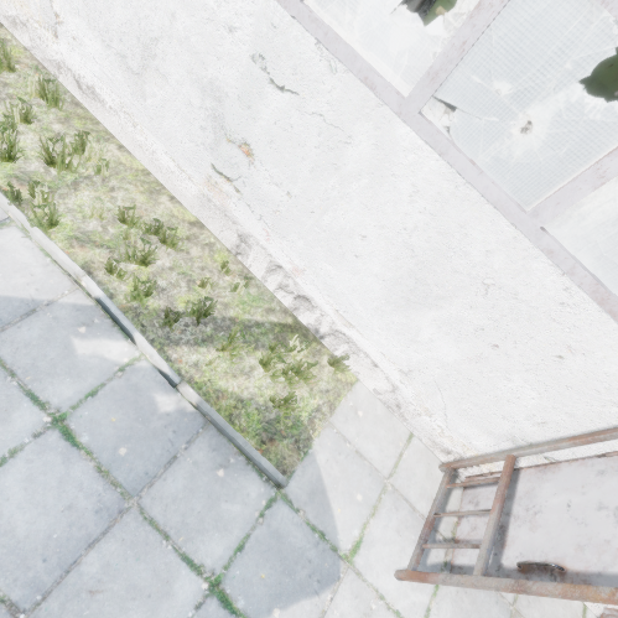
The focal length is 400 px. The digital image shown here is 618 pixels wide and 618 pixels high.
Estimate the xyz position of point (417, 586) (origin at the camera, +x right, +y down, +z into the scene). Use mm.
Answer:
(1138, 2942, 4341)

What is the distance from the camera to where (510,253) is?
335cm

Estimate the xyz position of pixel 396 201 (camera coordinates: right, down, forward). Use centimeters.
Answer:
(77, -97, 361)

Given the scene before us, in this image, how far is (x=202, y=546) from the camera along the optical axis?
352cm

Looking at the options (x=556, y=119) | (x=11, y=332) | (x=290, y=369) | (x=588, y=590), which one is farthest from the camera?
(x=556, y=119)

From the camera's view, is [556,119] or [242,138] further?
[556,119]

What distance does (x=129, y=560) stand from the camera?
10.5 feet

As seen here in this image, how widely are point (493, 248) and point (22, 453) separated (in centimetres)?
429

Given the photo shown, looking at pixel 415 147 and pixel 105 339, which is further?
pixel 105 339

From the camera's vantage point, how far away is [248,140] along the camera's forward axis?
4.08m

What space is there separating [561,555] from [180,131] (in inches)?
224

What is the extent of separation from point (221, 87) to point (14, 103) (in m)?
2.55

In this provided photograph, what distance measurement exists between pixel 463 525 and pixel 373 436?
54.2 inches

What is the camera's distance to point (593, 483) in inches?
152

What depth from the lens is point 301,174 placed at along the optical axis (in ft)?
13.0

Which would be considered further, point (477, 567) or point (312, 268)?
point (312, 268)

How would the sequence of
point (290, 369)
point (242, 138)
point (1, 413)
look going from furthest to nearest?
point (290, 369) > point (242, 138) > point (1, 413)

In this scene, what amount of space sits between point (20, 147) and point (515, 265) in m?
5.21

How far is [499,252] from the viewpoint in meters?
3.39

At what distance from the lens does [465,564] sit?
440cm

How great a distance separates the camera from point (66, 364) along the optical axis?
3639 mm

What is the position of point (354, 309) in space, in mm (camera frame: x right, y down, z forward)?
(510, -2, 4608)

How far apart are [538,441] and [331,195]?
329 centimetres
